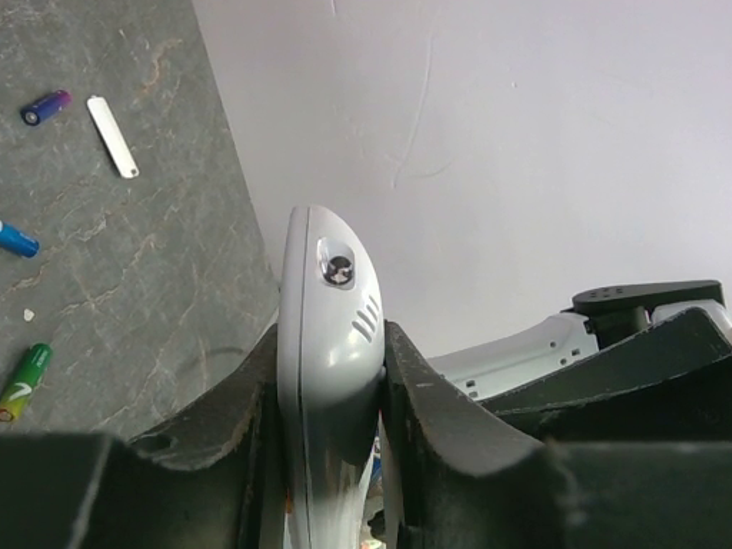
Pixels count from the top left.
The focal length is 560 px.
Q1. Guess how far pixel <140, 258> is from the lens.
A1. around 0.413 m

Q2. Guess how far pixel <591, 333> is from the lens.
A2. around 0.504 m

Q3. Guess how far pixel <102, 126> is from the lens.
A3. around 0.390 m

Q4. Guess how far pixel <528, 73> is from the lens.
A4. around 0.715 m

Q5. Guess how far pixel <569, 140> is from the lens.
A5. around 0.739 m

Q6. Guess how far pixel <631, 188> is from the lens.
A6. around 0.755 m

